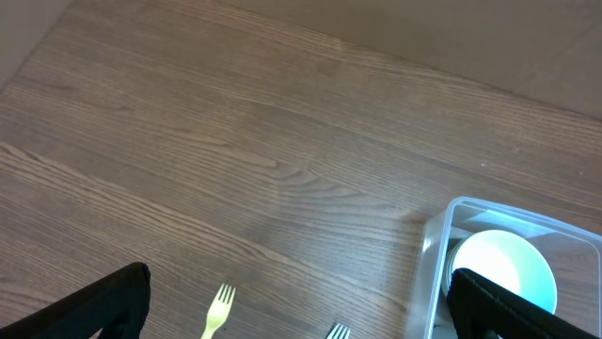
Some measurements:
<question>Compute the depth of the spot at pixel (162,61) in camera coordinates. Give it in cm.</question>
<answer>Roughly 52.0 cm.</answer>
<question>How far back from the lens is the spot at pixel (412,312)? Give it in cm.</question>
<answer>Maybe 40.4 cm.</answer>
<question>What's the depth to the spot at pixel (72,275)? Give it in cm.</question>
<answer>The spot at pixel (72,275) sits about 41.1 cm away.</answer>
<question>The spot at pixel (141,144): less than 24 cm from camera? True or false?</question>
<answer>False</answer>
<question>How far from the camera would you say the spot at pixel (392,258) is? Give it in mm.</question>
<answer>Estimated at 425 mm.</answer>
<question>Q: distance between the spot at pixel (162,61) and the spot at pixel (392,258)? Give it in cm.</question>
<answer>It comes to 48.8 cm.</answer>
